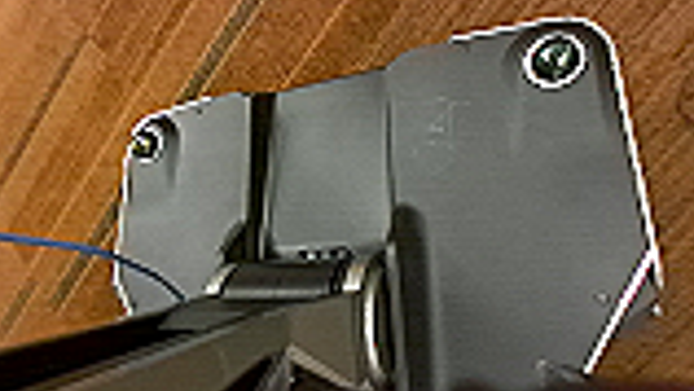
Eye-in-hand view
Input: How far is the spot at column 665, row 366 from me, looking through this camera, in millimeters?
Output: 546 mm
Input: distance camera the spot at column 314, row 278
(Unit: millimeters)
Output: 337 mm
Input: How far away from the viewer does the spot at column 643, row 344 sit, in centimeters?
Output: 55.6 cm
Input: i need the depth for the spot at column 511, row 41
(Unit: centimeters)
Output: 39.9 cm
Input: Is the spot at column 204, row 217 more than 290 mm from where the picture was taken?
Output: Yes
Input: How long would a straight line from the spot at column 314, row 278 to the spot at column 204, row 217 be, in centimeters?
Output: 24.3 cm
